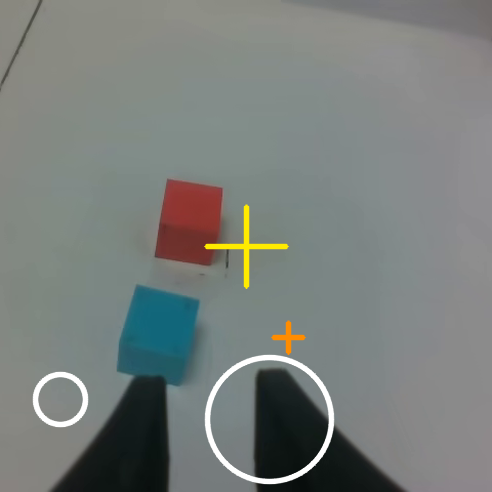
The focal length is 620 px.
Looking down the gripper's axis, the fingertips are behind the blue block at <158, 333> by 212 mm.
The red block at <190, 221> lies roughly 289 mm from the fingertips.
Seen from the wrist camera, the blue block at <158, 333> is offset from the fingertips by 11 mm left.
